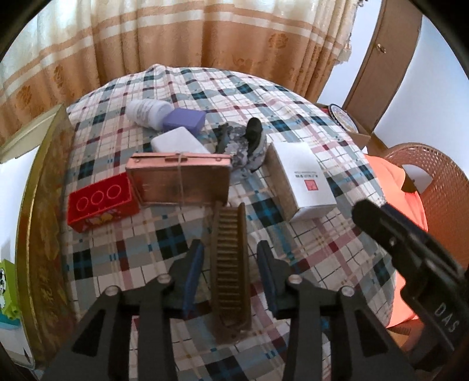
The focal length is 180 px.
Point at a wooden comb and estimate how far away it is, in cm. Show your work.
Pixel: (232, 264)
Endpoints: (210, 267), (249, 266)
Size in pixels = sqrt((249 - 210)**2 + (267 - 266)**2) = 39 px
True size ~ 2.4 cm
Depth = focal length * true size / size in pixels = 180 * 2.4 / 39 = 11.1 cm
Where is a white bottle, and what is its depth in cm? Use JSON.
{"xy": [148, 113], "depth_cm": 16.6}
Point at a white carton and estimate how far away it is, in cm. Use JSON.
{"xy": [305, 179], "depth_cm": 14.1}
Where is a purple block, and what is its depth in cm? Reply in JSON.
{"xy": [185, 120], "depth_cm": 17.7}
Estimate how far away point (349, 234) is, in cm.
14.0
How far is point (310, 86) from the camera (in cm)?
62.9
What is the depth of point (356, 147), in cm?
21.6
